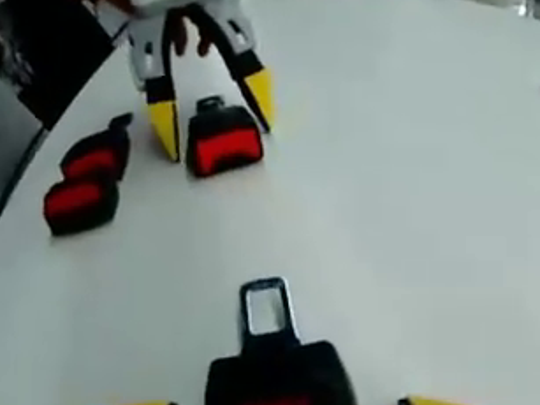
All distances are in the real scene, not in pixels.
Q: Can you measure point 423,326 to point 9,279? Use a full sentence.
A: The Euclidean distance from point 423,326 to point 9,279 measures 254mm.
Q: Looking at this photo, what's the depth of point 324,310? Use a full sentence.
A: Along the camera's viewing axis, point 324,310 is 158mm out.
Q: Length of the straight line joining point 275,87 and point 97,94? Use a full sentence.
A: The real-world distance between point 275,87 and point 97,94 is approximately 315mm.
Q: camera to point 9,279 distance pls
Use a full sentence.
A: Seen from the camera, point 9,279 lies at a depth of 206mm.
Q: how far apart point 101,29 and point 324,310
Use a full sentence.
A: Point 101,29 and point 324,310 sit about 1292mm from each other.
Q: For this image, determine the depth of point 423,326. Use a full sentence.
A: Point 423,326 sits 143mm from the camera.
Q: is point 187,191 further away than 500mm from cam
Reply YES or NO.
A: NO
